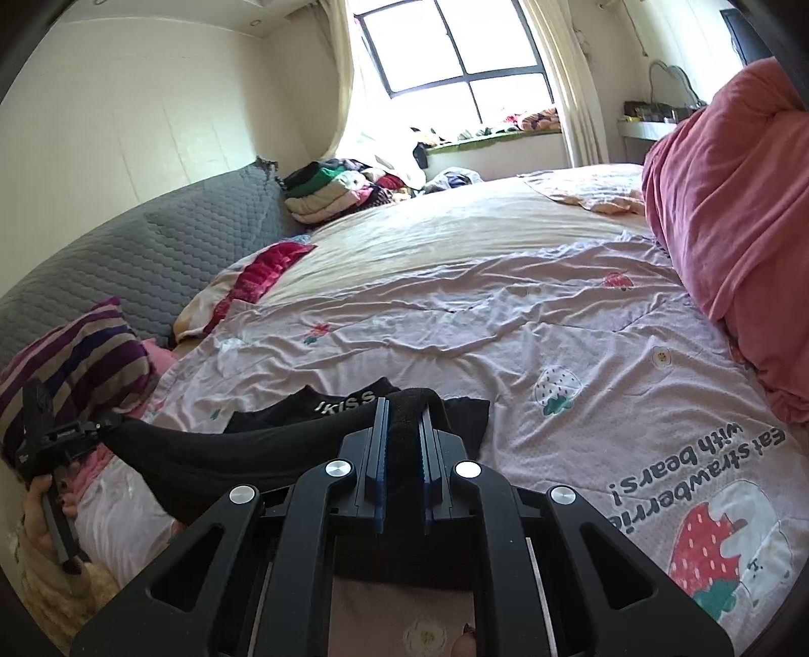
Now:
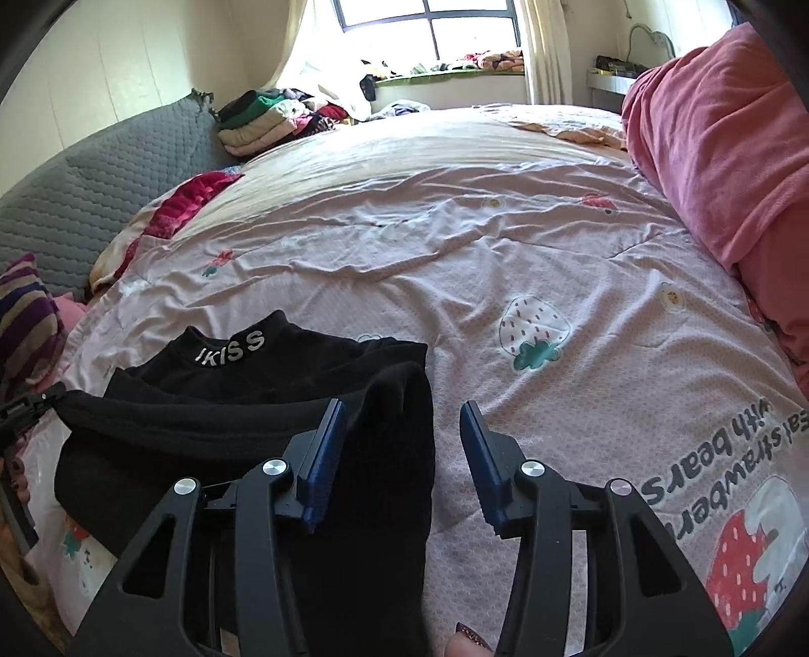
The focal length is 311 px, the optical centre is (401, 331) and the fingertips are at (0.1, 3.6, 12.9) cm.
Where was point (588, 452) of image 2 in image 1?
[586, 461]
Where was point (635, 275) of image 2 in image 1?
[636, 342]
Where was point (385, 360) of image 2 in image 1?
[463, 409]
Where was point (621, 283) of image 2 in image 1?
[623, 351]
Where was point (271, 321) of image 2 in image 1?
[379, 384]
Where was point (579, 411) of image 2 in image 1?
[582, 438]
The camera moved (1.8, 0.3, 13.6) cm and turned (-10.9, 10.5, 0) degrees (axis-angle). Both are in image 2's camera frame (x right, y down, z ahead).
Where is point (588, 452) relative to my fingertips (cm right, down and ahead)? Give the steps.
In image 1: (586, 461)
Lens distortion: too large to triangulate
Depth by eye ≈ 14.6 cm
Right of the camera ≈ 10.8 cm
Down from the camera ≈ 7.0 cm
From the fingertips = (right, down, depth) - fingertips = (10.8, 7.0, 14.6) - (0.1, 3.6, 12.9) = (10.7, 3.4, 1.7) cm
Between the fingers? no
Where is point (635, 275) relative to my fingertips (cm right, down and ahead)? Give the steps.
In image 1: (636, 342)
Lens distortion: too large to triangulate
Depth by eye ≈ 23.6 cm
Right of the camera ≈ 22.8 cm
Down from the camera ≈ -5.5 cm
From the fingertips = (right, down, depth) - fingertips = (22.8, -5.5, 23.6) - (0.1, 3.6, 12.9) = (22.7, -9.1, 10.7) cm
Between the fingers? no
